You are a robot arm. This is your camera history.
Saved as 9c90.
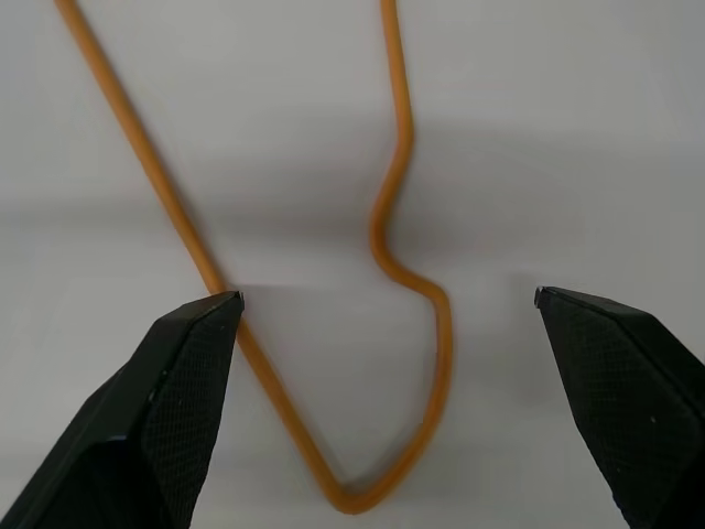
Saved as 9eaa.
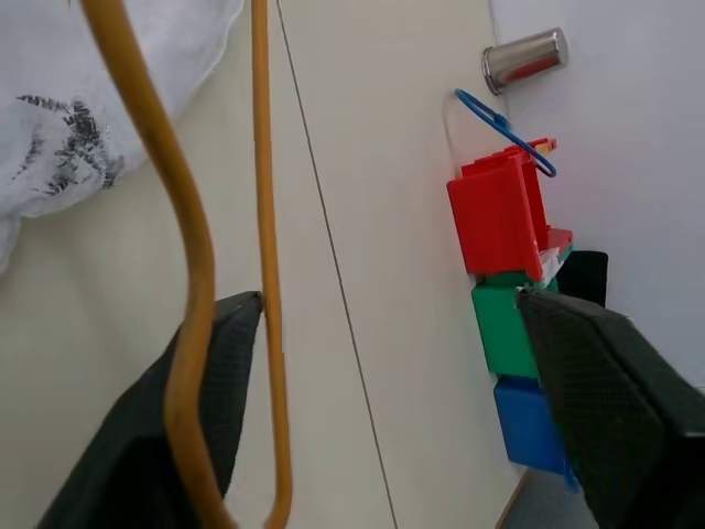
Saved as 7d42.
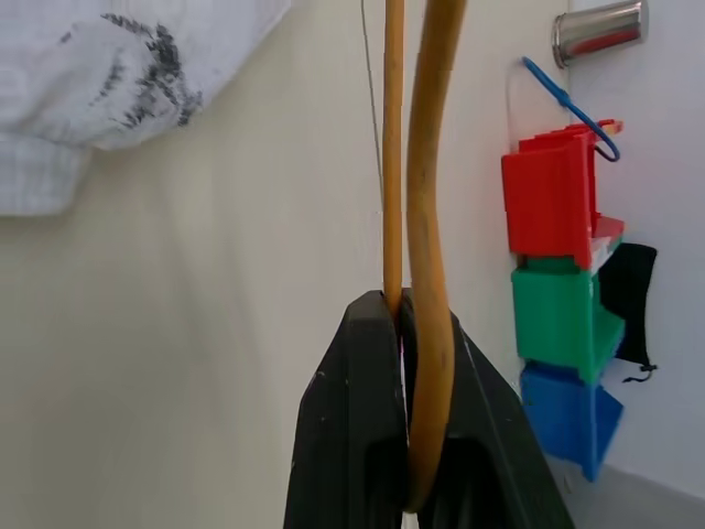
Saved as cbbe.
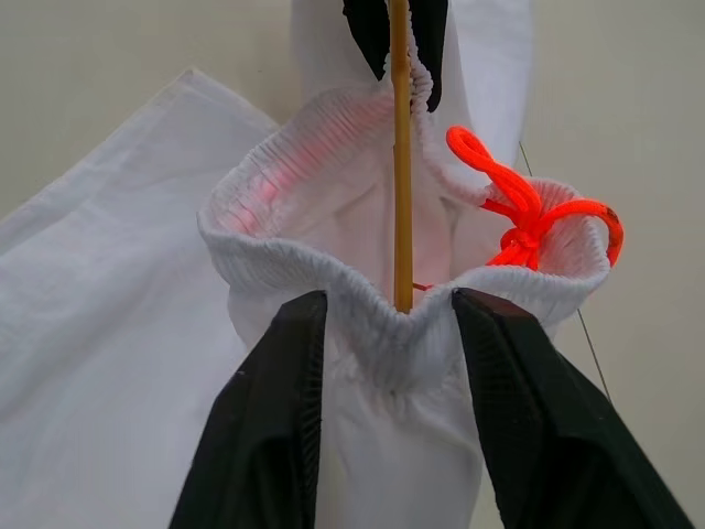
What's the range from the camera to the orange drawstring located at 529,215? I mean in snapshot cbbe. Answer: about 0.14 m
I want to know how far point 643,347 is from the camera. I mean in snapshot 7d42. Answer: about 0.57 m
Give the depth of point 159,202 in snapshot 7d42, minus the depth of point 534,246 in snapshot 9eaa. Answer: -0.25 m
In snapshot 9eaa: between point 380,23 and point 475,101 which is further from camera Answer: point 475,101
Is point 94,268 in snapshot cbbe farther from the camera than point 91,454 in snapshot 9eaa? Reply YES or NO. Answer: YES
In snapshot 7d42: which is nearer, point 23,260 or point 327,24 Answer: point 23,260
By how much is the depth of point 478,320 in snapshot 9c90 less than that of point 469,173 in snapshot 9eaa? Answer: 0.35 m
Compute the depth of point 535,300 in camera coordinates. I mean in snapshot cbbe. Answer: about 0.11 m
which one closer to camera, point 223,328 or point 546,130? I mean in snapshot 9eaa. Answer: point 223,328
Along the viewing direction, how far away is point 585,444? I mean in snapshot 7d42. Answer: about 0.48 m
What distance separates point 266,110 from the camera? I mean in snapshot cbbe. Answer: about 0.23 m
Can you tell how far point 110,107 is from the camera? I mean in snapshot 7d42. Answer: about 0.13 m
